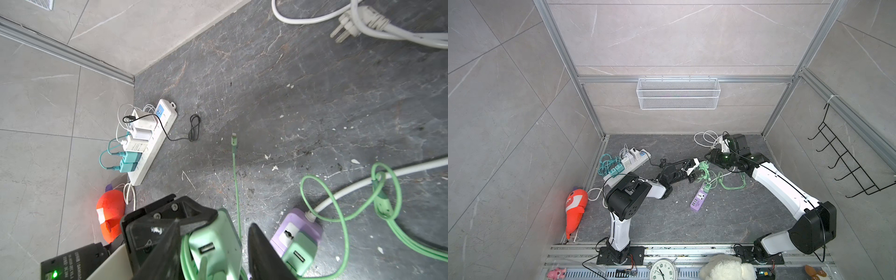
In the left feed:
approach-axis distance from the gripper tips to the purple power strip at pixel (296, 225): 9.1 centimetres
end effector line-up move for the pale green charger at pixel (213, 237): 0.0 centimetres to the left, then 2.0 centimetres down
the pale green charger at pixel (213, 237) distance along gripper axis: 0.8 centimetres
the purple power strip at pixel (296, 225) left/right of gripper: right
